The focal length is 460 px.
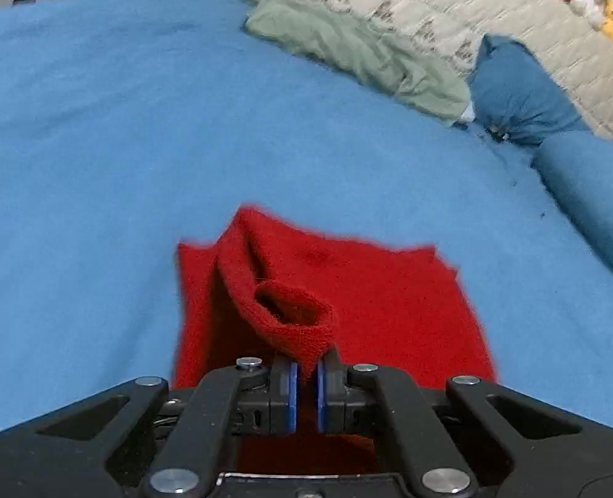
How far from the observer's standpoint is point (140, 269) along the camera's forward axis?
282mm

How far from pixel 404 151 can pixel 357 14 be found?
92.4cm

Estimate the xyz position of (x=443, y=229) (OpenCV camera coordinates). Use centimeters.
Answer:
(17.2, -2.4, 55.9)

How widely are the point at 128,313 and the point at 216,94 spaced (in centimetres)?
41.8

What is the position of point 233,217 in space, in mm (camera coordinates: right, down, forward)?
(-59, -25, 365)

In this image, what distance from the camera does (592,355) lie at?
18.46 inches

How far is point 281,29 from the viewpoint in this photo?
1055 mm

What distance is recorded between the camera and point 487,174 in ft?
2.953

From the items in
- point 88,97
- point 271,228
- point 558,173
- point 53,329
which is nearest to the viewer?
point 53,329

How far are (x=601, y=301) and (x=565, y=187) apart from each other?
455 mm

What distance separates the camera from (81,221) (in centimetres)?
28.9

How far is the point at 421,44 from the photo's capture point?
1.447 m

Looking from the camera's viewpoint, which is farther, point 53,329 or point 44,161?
point 44,161

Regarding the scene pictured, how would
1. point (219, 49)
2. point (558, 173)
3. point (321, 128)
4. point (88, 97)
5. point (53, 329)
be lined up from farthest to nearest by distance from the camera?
point (558, 173) > point (219, 49) > point (321, 128) > point (88, 97) > point (53, 329)

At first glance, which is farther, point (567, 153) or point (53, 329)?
point (567, 153)

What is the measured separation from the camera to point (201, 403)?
89 mm

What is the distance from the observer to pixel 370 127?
0.780 metres

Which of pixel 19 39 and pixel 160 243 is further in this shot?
pixel 19 39

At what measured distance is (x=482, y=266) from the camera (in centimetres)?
52.4

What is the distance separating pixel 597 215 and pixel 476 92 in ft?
2.355

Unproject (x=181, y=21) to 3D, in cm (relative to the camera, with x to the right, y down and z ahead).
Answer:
(-25.3, -45.6, 81.9)

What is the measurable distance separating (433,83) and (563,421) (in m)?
1.206

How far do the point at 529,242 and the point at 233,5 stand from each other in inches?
41.11
